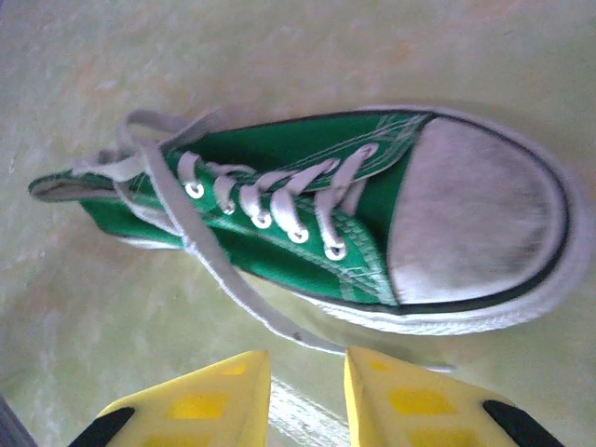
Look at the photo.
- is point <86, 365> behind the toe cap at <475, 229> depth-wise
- yes
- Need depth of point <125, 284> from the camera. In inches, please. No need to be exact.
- approx. 10in
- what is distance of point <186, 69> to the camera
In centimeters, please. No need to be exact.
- approx. 26cm
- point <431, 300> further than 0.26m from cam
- no
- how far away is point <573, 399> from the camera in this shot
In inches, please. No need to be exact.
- approx. 5in
